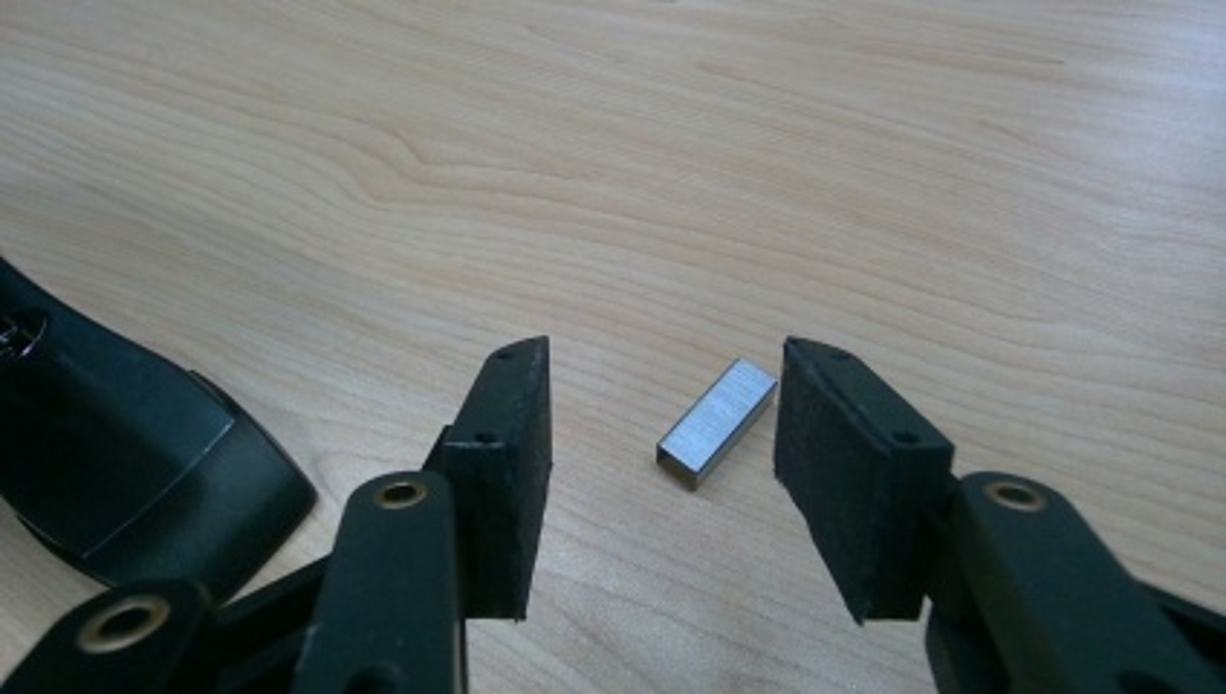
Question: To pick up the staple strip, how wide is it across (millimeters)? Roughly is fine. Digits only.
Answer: 13

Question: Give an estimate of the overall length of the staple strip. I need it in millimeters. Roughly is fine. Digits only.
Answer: 36

